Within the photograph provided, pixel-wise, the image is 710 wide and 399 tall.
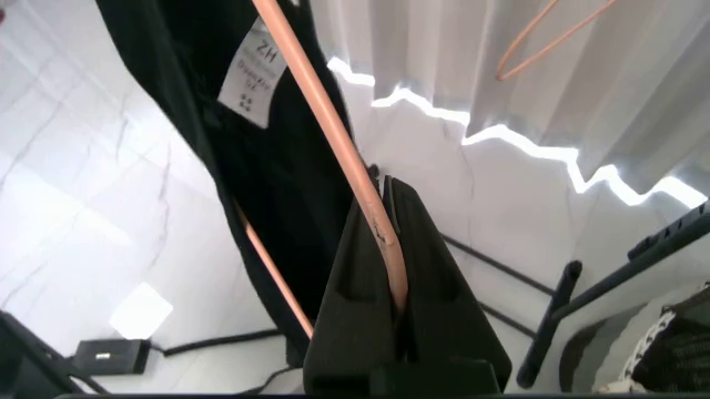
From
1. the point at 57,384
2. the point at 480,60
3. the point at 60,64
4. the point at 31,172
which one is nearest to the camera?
the point at 57,384

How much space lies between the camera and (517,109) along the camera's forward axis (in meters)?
1.324

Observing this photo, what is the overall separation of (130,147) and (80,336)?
76.3 cm

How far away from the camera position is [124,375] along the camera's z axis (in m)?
1.042

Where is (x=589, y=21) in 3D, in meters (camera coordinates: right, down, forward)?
(0.638, -0.478, 0.947)

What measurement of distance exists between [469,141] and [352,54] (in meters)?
0.649

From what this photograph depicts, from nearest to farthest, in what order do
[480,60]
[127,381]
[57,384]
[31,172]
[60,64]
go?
[57,384] < [127,381] < [480,60] < [31,172] < [60,64]

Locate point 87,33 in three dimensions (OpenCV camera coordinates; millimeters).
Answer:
(-1461, -920, 1961)

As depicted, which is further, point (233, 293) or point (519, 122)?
point (519, 122)

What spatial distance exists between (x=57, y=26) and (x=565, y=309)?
2.787 meters

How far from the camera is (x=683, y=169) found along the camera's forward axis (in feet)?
3.565

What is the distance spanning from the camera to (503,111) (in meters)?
1.338

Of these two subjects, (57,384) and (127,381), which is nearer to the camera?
(57,384)

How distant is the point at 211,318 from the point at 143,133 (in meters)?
0.918

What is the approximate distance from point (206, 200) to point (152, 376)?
23.79 inches

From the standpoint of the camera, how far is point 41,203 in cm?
137.7

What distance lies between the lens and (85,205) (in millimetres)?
1360

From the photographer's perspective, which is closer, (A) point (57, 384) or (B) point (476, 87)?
(A) point (57, 384)

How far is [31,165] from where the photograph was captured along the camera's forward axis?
58.16 inches

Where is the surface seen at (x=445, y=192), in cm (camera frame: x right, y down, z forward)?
(33.0, -2.7, 126.3)

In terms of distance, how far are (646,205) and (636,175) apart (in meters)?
0.102

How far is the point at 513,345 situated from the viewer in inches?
39.07

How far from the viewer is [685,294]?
23.61 inches
